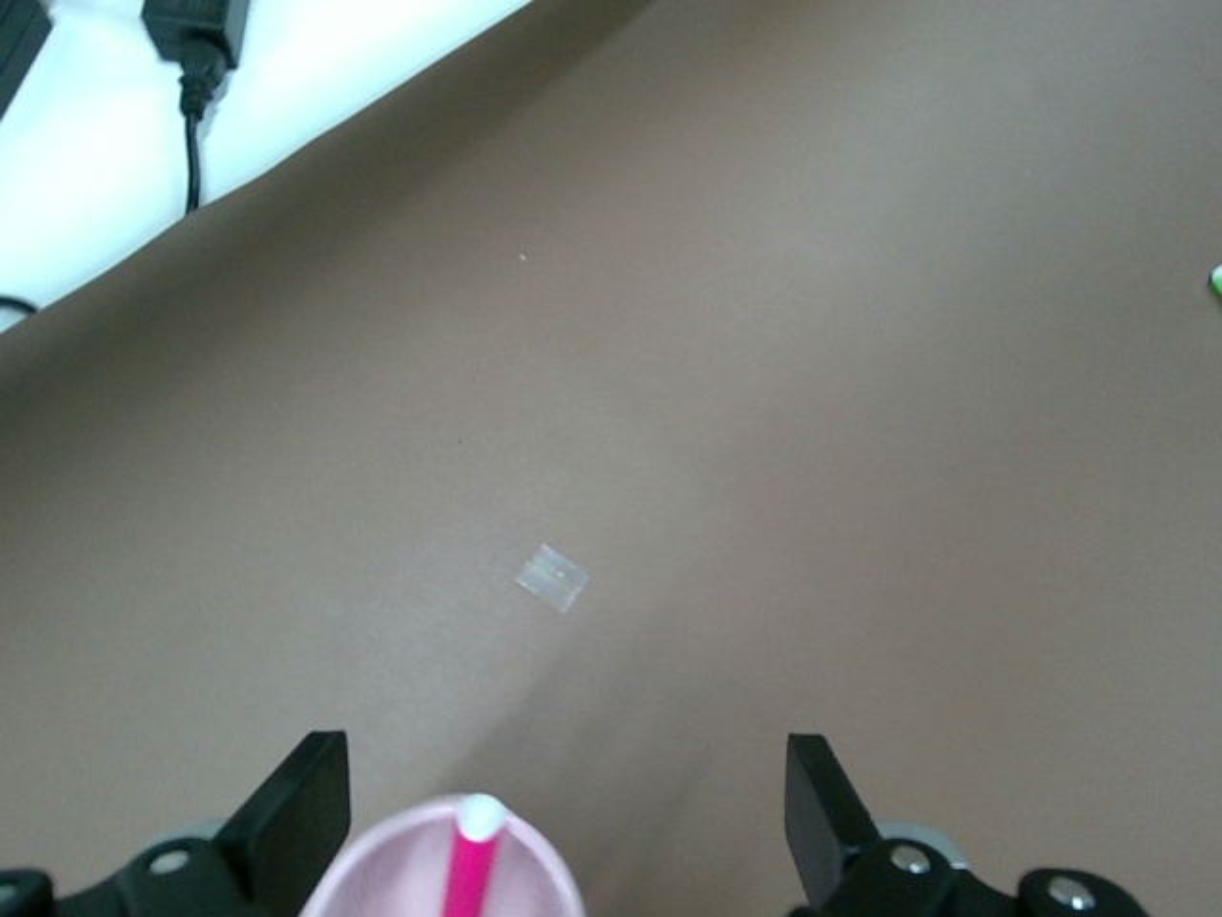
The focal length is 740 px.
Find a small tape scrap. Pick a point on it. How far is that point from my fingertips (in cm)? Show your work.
Where the fingertips would meet: pixel (570, 746), depth ≈ 16.4 cm
Small tape scrap: pixel (548, 574), depth ≈ 37.3 cm
Forward = object depth - fingertip depth = 37.3 - 16.4 = 20.9 cm
Right of the fingertips ≈ -2.4 cm
Down from the fingertips ≈ -0.8 cm
Distance = √(forward² + right² + down²) = √(20.9² + (-2.4)² + (-0.8)²) = 21.1 cm
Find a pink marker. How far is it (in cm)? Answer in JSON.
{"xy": [482, 816], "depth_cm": 23.4}
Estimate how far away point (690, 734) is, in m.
0.358
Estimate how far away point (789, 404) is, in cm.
43.5
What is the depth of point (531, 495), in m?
0.386
